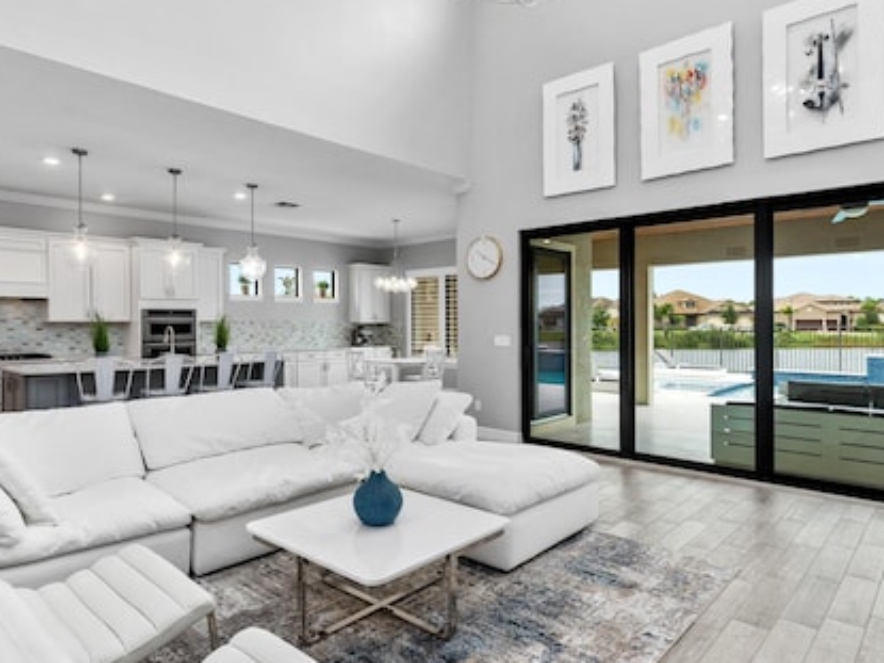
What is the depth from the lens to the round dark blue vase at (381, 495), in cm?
256.8
